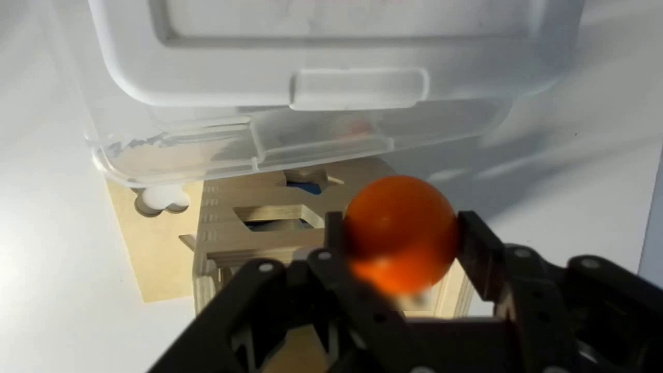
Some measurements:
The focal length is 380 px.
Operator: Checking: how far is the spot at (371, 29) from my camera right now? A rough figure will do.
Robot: Approximately 15 cm.
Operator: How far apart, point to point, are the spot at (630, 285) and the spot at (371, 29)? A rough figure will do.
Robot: Best guess: 12 cm.
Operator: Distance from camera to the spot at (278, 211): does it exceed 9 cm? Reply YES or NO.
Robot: YES
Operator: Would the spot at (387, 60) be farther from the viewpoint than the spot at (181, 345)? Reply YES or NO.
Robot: YES
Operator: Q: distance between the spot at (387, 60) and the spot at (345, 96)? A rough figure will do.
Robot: approx 2 cm
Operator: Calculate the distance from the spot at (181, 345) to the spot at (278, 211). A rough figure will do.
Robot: Just about 12 cm.
